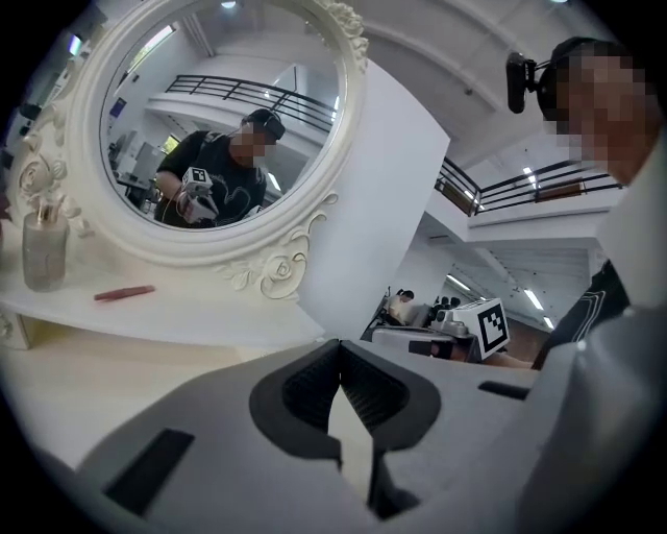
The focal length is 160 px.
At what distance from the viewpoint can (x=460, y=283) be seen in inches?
168.05

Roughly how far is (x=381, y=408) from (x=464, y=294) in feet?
20.111

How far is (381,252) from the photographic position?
2.302 feet

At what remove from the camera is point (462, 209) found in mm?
2596

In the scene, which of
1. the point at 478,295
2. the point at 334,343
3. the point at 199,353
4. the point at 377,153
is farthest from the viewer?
the point at 478,295

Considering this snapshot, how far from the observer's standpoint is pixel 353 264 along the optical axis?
2.255 feet

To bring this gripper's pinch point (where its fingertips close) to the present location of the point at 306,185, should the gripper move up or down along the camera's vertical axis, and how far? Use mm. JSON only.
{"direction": "up", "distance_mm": 227}

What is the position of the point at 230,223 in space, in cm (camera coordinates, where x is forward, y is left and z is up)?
(25.9, 19.5, 7.7)

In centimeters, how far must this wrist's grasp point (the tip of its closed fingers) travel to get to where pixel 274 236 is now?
25.8

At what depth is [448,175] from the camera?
258.8 cm

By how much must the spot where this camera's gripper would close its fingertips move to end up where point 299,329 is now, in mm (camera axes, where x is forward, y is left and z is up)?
(229, 89, -94)

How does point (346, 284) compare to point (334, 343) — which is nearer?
point (334, 343)

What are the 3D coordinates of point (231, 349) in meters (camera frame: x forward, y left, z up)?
(0.264, 0.210, -0.174)

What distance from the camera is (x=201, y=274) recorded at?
0.235 m

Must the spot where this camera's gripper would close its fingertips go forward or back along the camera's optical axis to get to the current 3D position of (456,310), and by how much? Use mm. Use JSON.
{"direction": "forward", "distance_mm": 86}

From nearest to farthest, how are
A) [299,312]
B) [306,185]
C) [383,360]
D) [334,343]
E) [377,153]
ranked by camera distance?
[383,360], [334,343], [306,185], [299,312], [377,153]

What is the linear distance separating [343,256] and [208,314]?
53.6 centimetres

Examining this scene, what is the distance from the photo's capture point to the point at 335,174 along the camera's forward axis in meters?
0.346

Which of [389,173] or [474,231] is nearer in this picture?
[389,173]

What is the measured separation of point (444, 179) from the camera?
2569mm

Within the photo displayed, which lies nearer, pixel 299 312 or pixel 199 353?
pixel 199 353

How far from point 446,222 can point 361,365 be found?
3091 millimetres

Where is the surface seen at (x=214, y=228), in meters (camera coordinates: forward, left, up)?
(0.241, 0.219, 0.065)

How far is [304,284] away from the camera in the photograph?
2.190ft

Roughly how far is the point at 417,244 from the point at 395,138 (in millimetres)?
3478

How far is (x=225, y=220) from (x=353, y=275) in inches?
21.25
